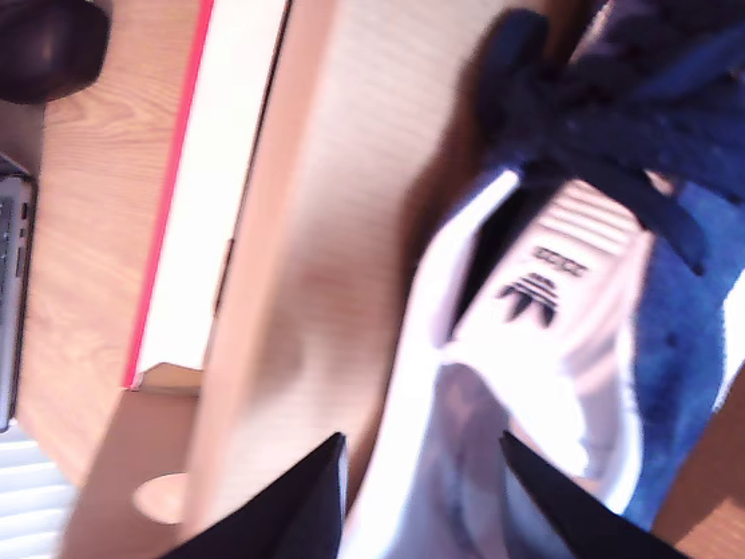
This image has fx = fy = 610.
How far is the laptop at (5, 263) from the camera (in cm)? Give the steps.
Real size ≈ 23.9 cm
Endpoints: (5, 161), (5, 431)
Size in the image = 431 − 161 = 270 px
Depth = focal length × real size / size in the image = 610 × 23.9 / 270 = 54.0 cm
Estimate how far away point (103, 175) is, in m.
0.46
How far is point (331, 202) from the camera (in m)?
0.15
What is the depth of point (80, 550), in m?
0.23
